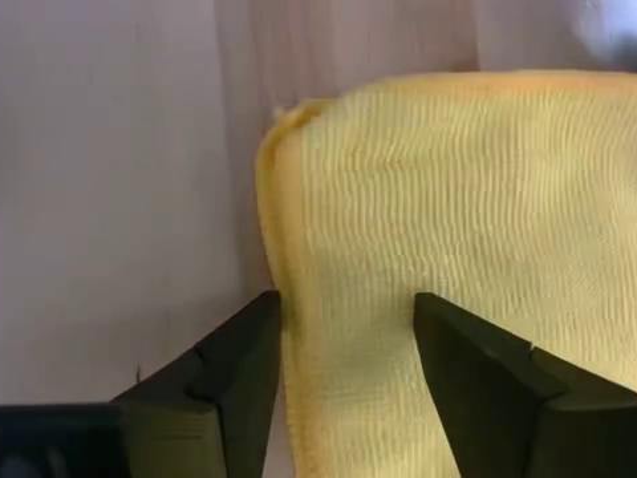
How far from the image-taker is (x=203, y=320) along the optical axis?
10.5 cm

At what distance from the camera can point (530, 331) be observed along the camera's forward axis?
113 millimetres

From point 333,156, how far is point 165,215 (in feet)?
0.142

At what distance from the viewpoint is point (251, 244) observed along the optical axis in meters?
0.108

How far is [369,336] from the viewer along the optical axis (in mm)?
107

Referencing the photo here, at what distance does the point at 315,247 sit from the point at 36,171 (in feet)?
0.219

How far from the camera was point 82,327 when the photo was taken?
0.099 meters

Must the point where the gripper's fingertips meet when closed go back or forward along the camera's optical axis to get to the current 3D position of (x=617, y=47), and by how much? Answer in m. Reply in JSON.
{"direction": "forward", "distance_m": 0.025}

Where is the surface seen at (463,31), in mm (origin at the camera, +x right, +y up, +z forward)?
(42, 60, 123)

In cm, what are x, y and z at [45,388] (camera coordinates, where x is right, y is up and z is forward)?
(-6.2, -3.4, 9.7)

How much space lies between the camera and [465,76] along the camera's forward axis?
0.111 m

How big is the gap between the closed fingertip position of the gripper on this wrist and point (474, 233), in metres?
0.036

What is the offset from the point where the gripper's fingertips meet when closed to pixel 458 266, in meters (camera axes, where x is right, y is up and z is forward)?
(0.025, 0.012, 0.002)

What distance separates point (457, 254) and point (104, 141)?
9.1 cm

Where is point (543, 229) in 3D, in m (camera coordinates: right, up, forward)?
(0.060, 0.003, 0.114)

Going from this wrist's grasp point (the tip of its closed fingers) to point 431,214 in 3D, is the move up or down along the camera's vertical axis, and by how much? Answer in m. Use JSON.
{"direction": "up", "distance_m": 0.025}

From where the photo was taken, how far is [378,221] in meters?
0.107

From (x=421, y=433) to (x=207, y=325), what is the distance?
60 mm

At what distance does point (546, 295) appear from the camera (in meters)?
0.114

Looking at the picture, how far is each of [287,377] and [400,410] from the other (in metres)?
0.029

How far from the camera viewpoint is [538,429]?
0.061 metres
